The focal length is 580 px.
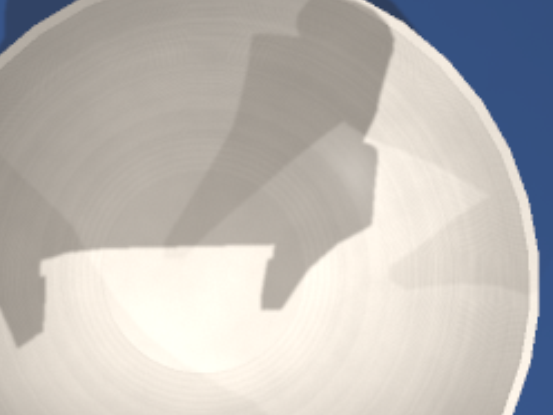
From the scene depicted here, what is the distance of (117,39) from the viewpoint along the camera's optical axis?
183 millimetres

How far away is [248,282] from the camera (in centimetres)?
22.6

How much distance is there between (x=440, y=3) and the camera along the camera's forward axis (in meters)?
0.252

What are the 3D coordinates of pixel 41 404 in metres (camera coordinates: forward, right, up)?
(0.189, -0.082, -0.069)

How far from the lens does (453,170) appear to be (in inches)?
8.25

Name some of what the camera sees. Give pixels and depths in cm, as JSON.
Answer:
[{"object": "bowl", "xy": [217, 275], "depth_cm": 22.3}]

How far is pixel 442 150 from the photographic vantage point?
20.9 centimetres

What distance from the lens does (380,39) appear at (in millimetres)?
192

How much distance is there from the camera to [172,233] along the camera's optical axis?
0.718 ft

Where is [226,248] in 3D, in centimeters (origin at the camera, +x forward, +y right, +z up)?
(22.4, -2.1, -1.6)

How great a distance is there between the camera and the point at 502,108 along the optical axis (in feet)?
0.846
